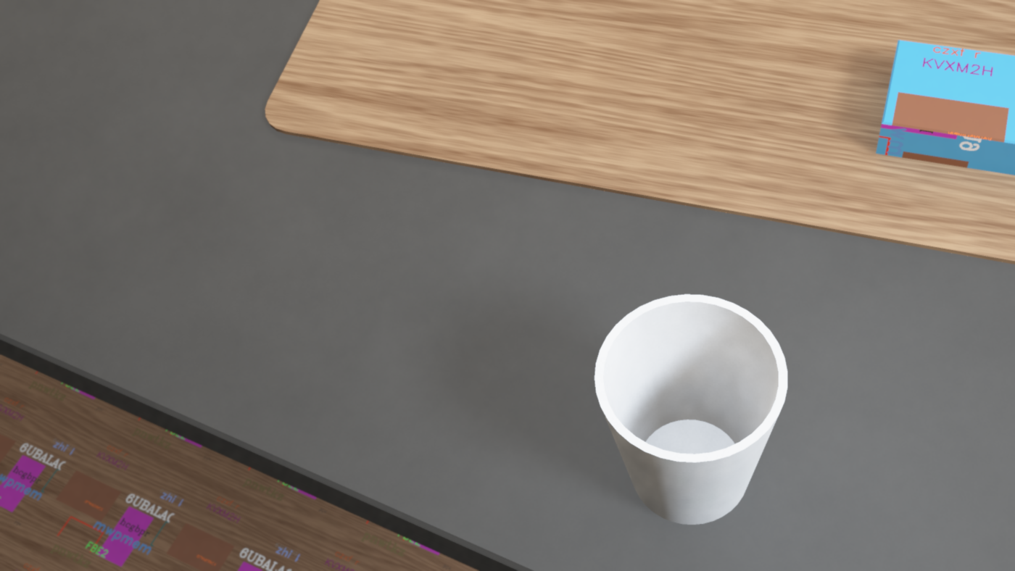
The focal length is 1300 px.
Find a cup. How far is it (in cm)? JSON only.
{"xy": [691, 402], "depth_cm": 52.6}
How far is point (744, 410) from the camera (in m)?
0.506
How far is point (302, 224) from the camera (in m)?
0.619
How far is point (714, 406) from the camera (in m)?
0.523
